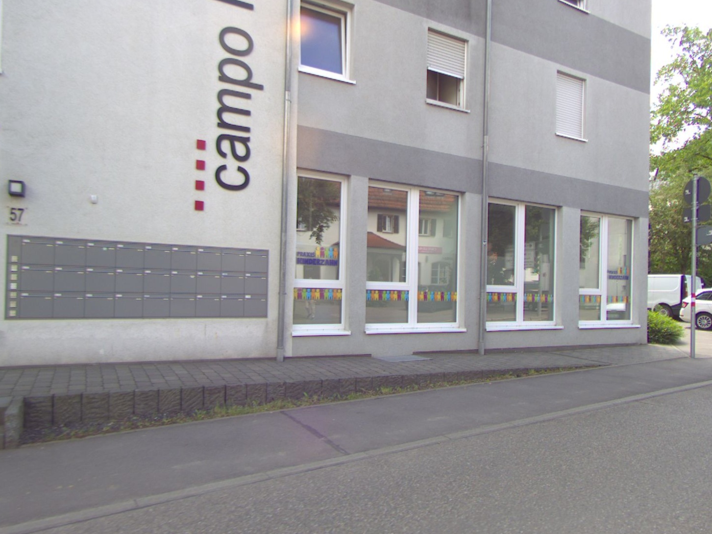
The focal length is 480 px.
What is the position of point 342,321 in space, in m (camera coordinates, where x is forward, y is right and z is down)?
(8.43, -0.24, 0.92)

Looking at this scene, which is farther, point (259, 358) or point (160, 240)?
point (259, 358)

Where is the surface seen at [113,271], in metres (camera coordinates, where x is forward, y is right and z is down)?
(6.39, -3.33, 0.06)

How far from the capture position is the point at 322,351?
318 inches

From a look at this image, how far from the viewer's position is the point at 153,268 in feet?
22.0

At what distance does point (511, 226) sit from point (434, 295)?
2544 millimetres

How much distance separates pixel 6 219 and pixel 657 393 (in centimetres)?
915

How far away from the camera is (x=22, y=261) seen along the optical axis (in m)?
5.85

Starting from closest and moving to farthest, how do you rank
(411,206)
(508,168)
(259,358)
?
1. (259,358)
2. (411,206)
3. (508,168)

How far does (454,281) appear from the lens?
9.80 m

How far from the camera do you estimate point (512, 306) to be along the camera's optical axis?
1067 centimetres

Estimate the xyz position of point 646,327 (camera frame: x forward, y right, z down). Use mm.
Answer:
(13198, 7585, 1520)

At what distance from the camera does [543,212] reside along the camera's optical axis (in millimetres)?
11927

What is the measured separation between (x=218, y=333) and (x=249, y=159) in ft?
8.65

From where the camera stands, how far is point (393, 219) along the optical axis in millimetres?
10948

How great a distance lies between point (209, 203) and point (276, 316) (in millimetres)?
1968

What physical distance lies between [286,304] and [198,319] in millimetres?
1432

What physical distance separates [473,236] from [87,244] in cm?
697

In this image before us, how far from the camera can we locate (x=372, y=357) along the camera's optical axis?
8.16m

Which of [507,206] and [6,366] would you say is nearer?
[6,366]

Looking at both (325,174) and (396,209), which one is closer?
(325,174)

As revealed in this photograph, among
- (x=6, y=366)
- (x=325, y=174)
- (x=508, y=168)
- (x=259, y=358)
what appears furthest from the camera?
(x=508, y=168)

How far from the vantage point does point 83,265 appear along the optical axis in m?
6.19
